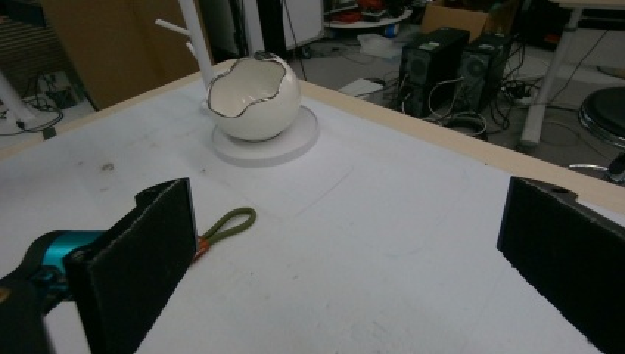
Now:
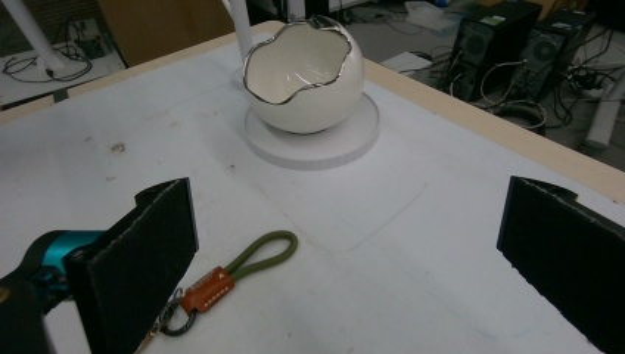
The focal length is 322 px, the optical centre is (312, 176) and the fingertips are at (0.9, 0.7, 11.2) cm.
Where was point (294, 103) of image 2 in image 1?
[246, 115]
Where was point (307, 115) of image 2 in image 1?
[258, 124]
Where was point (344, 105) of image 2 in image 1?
[286, 115]
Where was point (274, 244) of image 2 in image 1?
[238, 217]
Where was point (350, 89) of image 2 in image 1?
[289, 102]
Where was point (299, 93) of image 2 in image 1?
[250, 107]
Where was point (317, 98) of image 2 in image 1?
[264, 110]
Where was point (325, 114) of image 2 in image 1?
[272, 122]
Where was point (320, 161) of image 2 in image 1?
[271, 158]
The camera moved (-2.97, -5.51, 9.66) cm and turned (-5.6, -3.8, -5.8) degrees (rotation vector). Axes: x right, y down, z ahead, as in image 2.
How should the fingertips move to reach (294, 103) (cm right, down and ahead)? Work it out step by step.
Match in image 1: (246, 115)
Lens distortion: small
Without the rotation = (246, 115) rotated by (5.6, 3.8, 5.8) degrees = (275, 77)
Disparity in y = 77 - 103 = -26 px
Pixels from centre = 77 - 176 = -99 px
Depth = (focal length × move down - pixels from centre × move ahead) / disparity = (322 × (-5.51) - (-99) × 9.66) / (-26) = (-1774.22 - (-956.34)) / (-26) = -817.88 / (-26) = 31.5 cm
Right of the camera = (x - centre x) × depth / focal length = (294 - 312) × 31.5 / 322 = -1.8 cm
Down from the camera = (y - centre y) × depth / focal length = (103 - 176) × 31.5 / 322 = -7.1 cm
From the fingertips = (right, down, depth) - fingertips = (-1.8, -7.1, 31.5) - (0.9, 0.7, 11.2) = (-2.7, -7.8, 20.3) cm
Between the fingers? no
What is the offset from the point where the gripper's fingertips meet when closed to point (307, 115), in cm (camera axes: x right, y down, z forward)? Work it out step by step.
Match in image 1: (258, 124)
Lens distortion: small
Without the rotation = (258, 124) rotated by (5.6, 3.8, 5.8) degrees = (286, 87)
Disparity in y = 87 - 115 = -28 px
Pixels from centre = 87 - 176 = -89 px
Depth = (focal length × move down - pixels from centre × move ahead) / disparity = (322 × (-5.51) - (-89) × 9.66) / (-28) = (-1774.22 - (-859.74)) / (-28) = -914.48 / (-28) = 32.7 cm
Right of the camera = (x - centre x) × depth / focal length = (307 - 312) × 32.7 / 322 = -0.5 cm
Down from the camera = (y - centre y) × depth / focal length = (115 - 176) × 32.7 / 322 = -6.2 cm
From the fingertips = (right, down, depth) - fingertips = (-0.5, -6.2, 32.7) - (0.9, 0.7, 11.2) = (-1.4, -6.9, 21.5) cm
Between the fingers? no
